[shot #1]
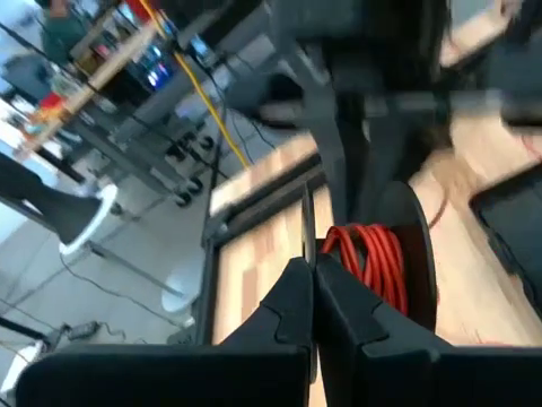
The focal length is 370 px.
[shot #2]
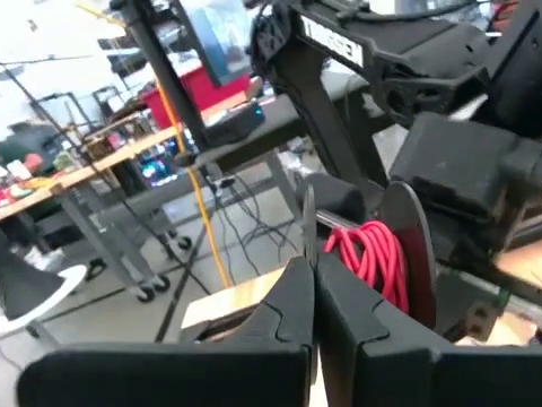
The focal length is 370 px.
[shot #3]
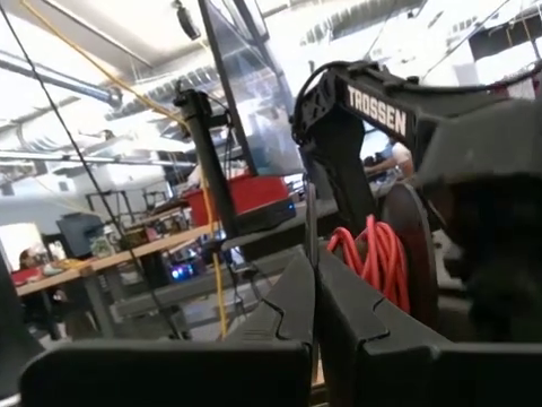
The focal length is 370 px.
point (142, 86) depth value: 425.4cm
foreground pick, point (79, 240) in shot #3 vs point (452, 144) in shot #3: point (452, 144) in shot #3
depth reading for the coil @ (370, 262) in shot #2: 12.7cm
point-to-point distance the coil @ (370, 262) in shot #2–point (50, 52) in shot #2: 522.7cm
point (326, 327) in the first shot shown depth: 8.1cm
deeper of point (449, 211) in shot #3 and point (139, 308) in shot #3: point (139, 308) in shot #3
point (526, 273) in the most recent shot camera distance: 13.3cm
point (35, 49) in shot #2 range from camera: 423.5cm
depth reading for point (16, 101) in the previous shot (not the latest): 433.1cm
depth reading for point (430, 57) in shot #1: 18.2cm
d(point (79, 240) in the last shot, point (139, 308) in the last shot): 165.7cm
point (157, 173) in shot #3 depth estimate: 497.8cm
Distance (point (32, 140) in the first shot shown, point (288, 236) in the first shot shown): 240.4cm
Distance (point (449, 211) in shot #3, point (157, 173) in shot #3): 510.9cm
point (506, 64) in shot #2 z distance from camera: 19.4cm
